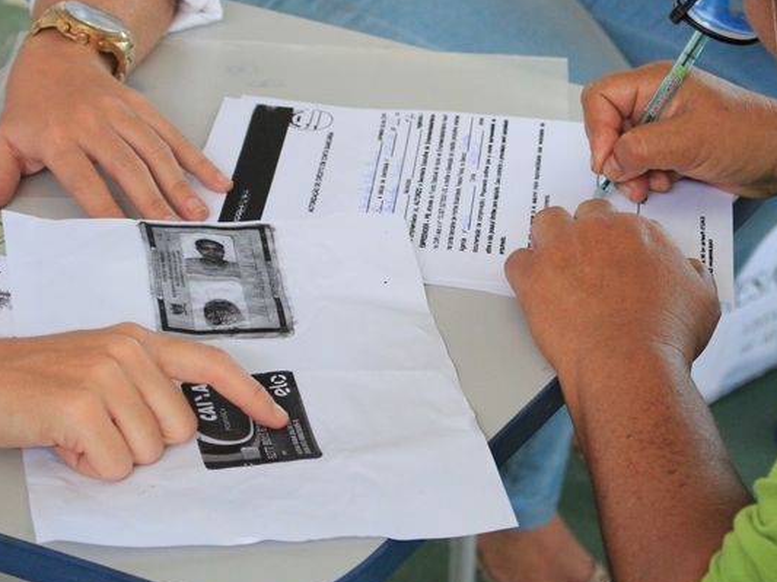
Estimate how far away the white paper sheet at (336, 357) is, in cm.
88.9
